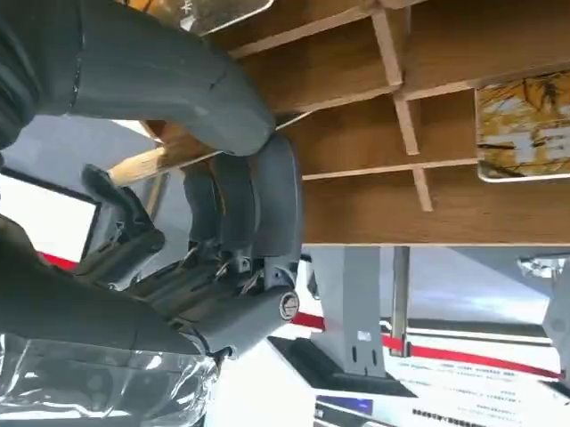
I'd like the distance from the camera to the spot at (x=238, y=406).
3.14 metres
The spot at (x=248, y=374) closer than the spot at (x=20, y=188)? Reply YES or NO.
NO
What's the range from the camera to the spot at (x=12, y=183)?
2.58 metres
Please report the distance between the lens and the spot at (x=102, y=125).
1.85 metres
